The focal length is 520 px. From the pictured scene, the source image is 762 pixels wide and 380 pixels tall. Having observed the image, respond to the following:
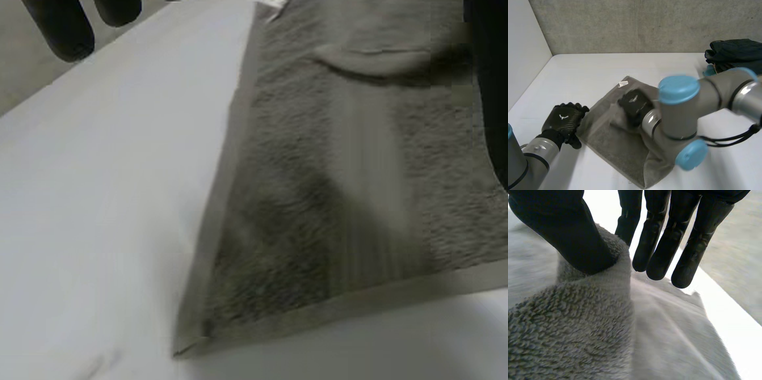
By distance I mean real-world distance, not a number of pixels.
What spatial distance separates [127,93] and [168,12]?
237 millimetres

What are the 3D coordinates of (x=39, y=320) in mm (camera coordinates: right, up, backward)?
(-113, -69, -280)

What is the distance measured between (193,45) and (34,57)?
1.010ft

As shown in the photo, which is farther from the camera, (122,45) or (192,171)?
(122,45)

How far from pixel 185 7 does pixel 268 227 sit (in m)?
0.490

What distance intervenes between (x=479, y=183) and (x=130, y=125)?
298 millimetres

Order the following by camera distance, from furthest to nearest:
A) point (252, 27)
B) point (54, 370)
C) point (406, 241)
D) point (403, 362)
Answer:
point (252, 27) → point (54, 370) → point (406, 241) → point (403, 362)

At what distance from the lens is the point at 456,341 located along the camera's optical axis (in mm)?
160

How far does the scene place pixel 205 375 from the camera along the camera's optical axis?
0.652 ft

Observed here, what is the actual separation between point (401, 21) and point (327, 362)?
22.0cm

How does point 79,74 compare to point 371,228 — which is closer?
point 371,228

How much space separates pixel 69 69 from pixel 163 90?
1.078 ft

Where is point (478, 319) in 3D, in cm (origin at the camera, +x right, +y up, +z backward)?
(7.0, -4.0, -16.1)

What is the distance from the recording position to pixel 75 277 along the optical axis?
0.294 meters

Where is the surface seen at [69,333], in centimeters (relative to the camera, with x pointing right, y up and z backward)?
(-9.1, -7.0, -25.9)

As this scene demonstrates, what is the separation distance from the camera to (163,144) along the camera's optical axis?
366mm

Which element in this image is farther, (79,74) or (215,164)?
(79,74)

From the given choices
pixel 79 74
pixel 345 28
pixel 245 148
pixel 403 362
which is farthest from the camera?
pixel 79 74

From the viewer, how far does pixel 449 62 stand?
0.883 ft

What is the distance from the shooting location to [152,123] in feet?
1.319

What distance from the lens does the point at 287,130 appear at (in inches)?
11.75

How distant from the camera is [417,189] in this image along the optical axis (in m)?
0.215

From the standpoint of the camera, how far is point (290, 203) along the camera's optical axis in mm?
249
